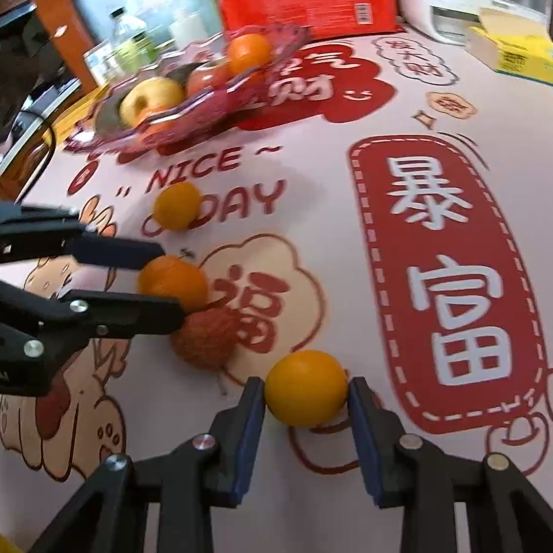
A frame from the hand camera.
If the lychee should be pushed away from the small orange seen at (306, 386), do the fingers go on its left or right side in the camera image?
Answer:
right
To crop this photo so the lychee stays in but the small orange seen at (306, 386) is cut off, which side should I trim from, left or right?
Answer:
right
